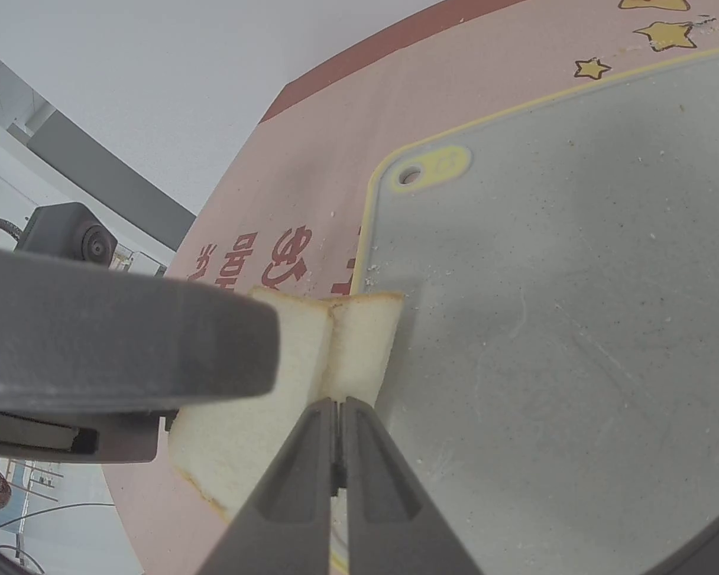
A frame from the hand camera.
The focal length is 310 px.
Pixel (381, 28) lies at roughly 30.6 cm from the camera.
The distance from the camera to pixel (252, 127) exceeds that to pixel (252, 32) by 17.1 cm.
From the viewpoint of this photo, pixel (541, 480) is 9.9 cm away.
